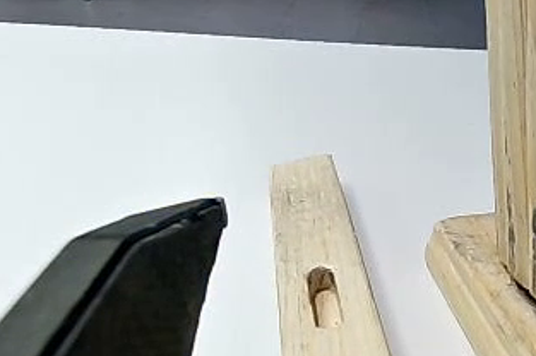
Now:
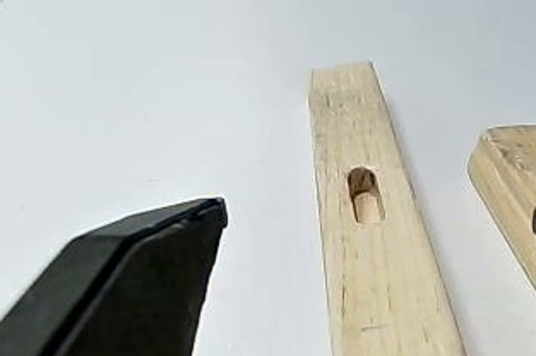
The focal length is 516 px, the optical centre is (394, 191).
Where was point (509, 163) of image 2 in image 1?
[460, 255]
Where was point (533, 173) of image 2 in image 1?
[483, 265]
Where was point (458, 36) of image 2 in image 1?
[414, 121]
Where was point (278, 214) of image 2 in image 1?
[240, 318]
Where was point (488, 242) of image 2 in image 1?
[446, 334]
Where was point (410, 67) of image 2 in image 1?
[369, 155]
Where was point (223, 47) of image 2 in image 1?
[188, 143]
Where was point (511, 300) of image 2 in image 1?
out of view
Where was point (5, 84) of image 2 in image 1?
out of view
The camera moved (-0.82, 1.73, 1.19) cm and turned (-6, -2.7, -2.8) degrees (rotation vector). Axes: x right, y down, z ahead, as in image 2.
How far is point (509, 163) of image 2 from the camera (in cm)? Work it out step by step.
Match in image 1: (460, 255)
Lens distortion: small
Corrected for the turn = (460, 255) rotated by (6, 2.7, 2.8) degrees = (482, 205)
Shift in y = 205 - 163 = 42 px
Pixels from centre = 205 - 191 = 14 px
Depth = (focal length * move down - pixels from centre * move ahead) / shift = (516 * 1.73 - 14 * 1.19) / 42 = (892.68 - 16.66) / 42 = 876.02 / 42 = 20.9 cm
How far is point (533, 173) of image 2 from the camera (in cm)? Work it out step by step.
Match in image 1: (483, 265)
Lens distortion: small
Corrected for the turn = (483, 265) rotated by (6, 2.7, 2.8) degrees = (505, 216)
Shift in y = 216 - 173 = 43 px
Pixels from centre = 216 - 191 = 25 px
Depth = (focal length * move down - pixels from centre * move ahead) / shift = (516 * 1.73 - 25 * 1.19) / 43 = (892.68 - 29.75) / 43 = 862.93 / 43 = 20.1 cm
